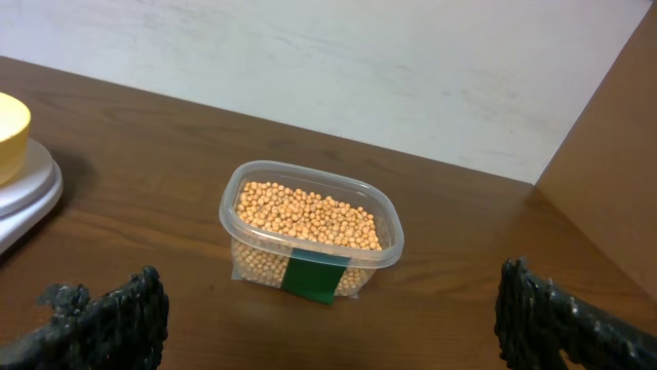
Prompt: Distance the end effector must still advance to draw even with the white scale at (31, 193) (cm)? Say it as you would aloud.
Response: Sixteen centimetres.

Prompt: whats the distance to the yellow scoop from the gripper fingers
Answer in cm. Say it as you would aloud.
Response: Thirty-three centimetres.

Prompt: Relative to the gripper, is the white scale on the left? (Y/N)
Response: Y.

